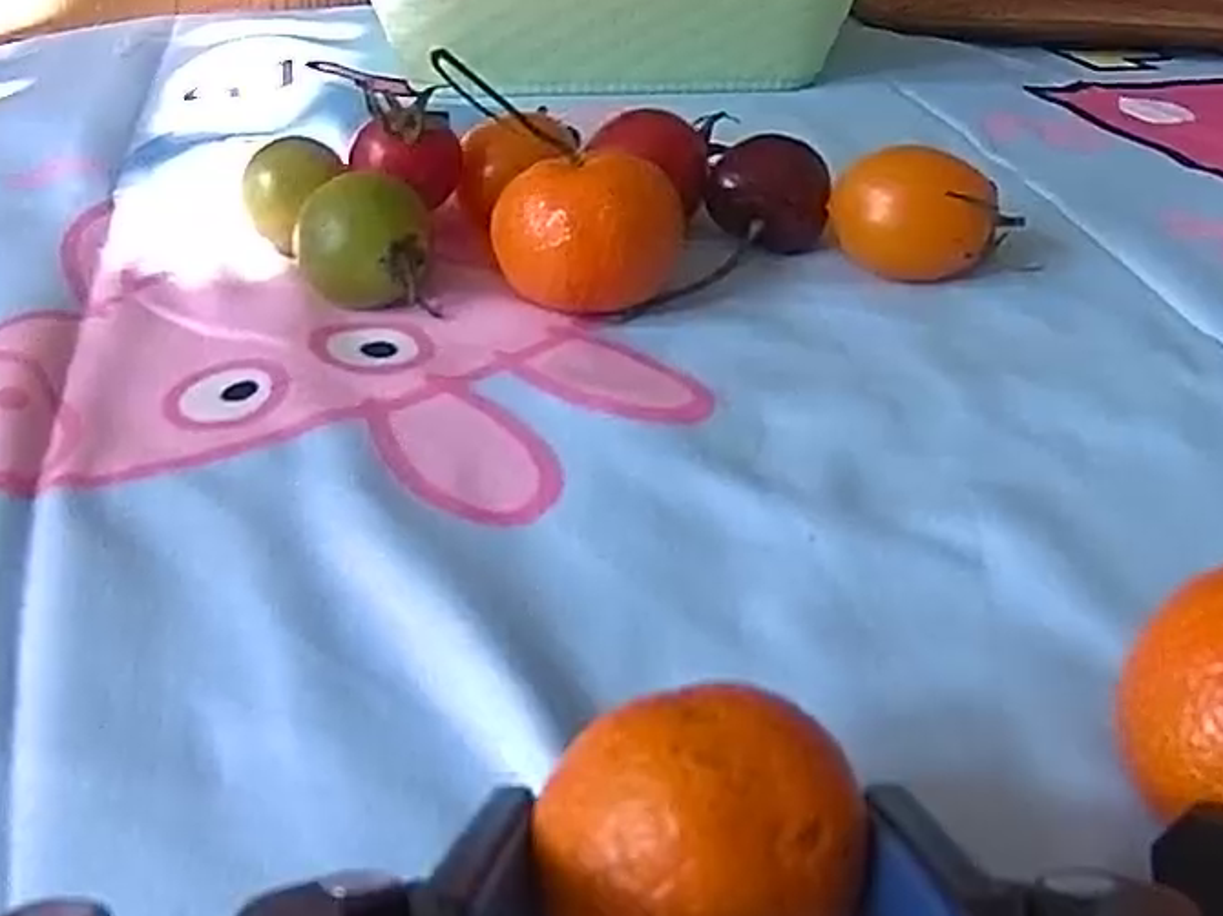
[request] Which way should the orange tomato at (x=913, y=212) slide to reach the nearer side edge of the photo, left or right?
[reply] right
[request] If this picture were projected onto a screen, which side would the orange tomato at (x=913, y=212) be on for the audience in front: left or right?
[reply] right
